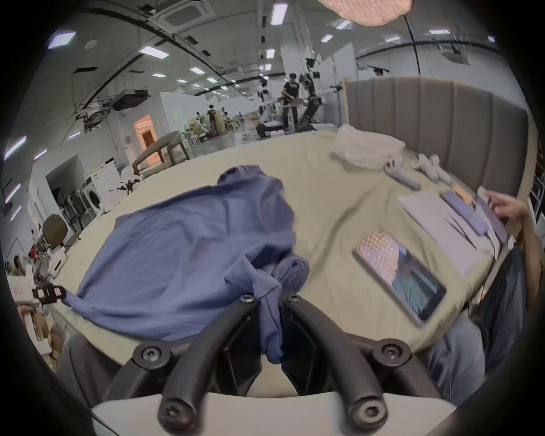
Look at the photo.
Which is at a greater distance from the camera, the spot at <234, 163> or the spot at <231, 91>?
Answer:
spot at <231, 91>
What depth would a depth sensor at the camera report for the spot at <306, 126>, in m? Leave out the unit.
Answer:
2.300
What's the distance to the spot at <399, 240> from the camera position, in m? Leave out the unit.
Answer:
0.207
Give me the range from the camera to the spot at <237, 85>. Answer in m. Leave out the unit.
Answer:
5.579
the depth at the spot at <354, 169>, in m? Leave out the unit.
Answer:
0.421
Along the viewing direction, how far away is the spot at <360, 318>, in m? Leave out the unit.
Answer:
0.141
